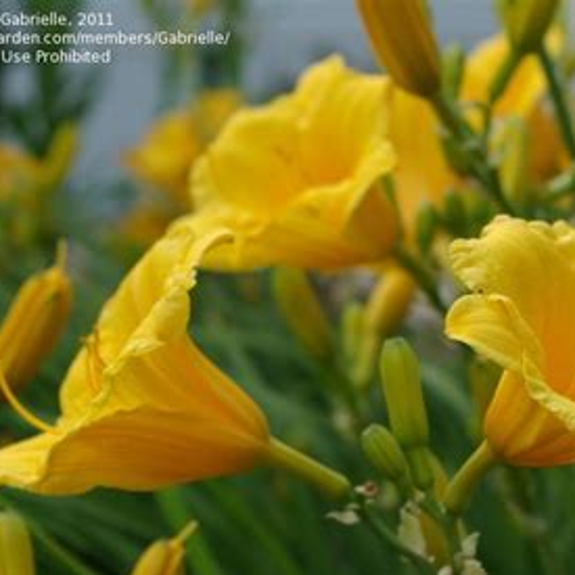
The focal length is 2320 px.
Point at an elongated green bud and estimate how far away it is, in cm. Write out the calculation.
Pixel: (406, 406)
Opposite edges: (392, 339), (423, 488)
Size in the image = √((423 - 392)² + (488 - 339)²) = 152 px
True size ≈ 3.0 cm
Depth = focal length · true size / size in the image = 2320 · 3.0 / 152 = 45.8 cm
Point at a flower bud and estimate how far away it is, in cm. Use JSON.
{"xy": [26, 331], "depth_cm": 54.0}
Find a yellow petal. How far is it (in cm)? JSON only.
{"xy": [124, 454], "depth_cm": 46.8}
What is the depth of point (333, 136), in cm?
56.1
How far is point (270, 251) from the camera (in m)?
0.535
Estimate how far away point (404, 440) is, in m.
0.466
